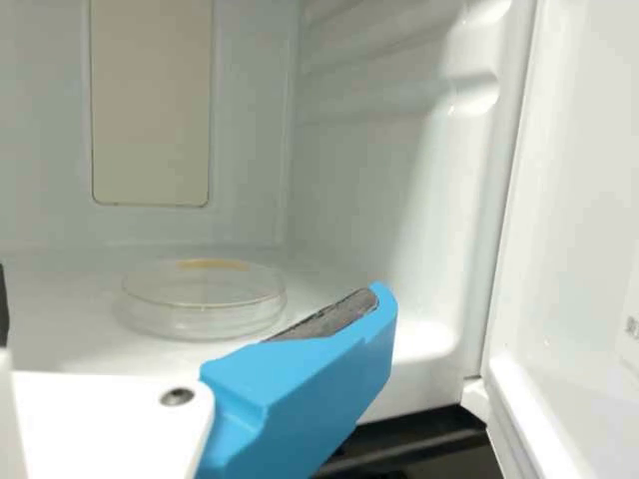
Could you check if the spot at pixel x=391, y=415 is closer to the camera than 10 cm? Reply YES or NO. NO
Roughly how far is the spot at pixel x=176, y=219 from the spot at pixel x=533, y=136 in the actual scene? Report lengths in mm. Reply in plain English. The spot at pixel x=176, y=219 and the spot at pixel x=533, y=136 sit about 321 mm from each other.
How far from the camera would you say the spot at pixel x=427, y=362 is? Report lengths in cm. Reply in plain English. From the lens, the spot at pixel x=427, y=362 is about 23.0 cm away.
